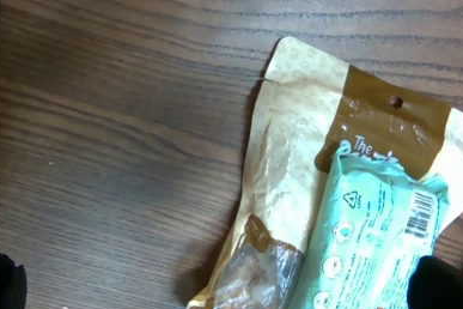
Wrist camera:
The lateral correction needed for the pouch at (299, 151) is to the right.
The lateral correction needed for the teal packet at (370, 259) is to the right.
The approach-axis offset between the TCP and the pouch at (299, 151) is 12 cm.
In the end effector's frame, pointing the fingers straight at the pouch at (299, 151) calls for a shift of 5 cm to the right and 3 cm down.
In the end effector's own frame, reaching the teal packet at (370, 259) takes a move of 9 cm to the right, 8 cm down and 9 cm forward.
